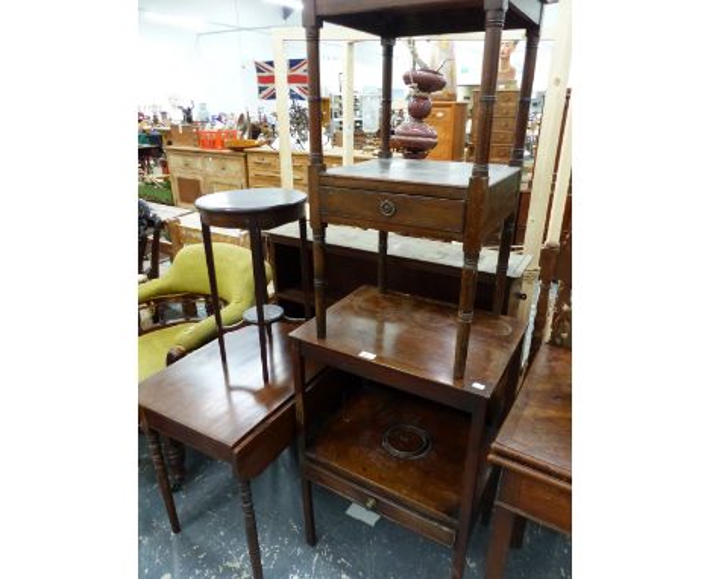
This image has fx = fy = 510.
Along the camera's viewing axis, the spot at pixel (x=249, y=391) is 2.05 m out.
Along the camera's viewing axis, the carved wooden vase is 1.94 m out.
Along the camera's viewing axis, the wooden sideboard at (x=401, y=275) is 2.51 m out.
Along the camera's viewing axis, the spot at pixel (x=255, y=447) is 1.86 m out.
